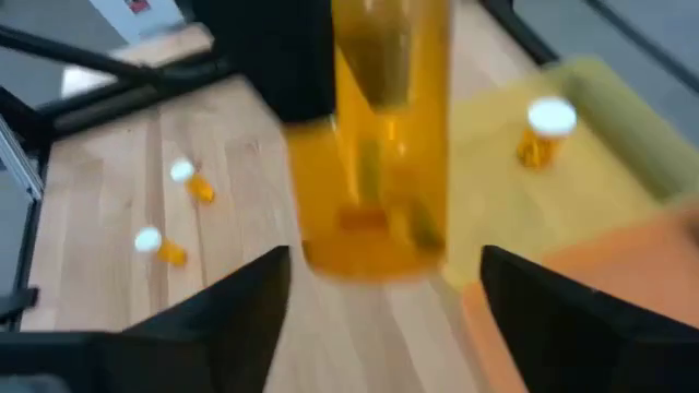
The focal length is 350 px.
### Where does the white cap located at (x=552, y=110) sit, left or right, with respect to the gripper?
right

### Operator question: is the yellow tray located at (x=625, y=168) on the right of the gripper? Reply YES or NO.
YES

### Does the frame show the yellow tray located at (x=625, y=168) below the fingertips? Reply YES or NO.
NO

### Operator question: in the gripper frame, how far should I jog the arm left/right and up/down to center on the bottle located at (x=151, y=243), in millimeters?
left 220 mm / down 118 mm

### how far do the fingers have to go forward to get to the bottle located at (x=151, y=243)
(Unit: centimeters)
23 cm

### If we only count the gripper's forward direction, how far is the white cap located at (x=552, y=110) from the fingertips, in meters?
0.27 m

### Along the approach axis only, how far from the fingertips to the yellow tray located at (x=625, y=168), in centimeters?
27 cm

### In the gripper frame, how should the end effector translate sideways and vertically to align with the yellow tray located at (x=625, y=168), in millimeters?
right 289 mm / down 48 mm

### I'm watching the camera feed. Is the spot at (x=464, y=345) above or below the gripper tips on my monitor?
below

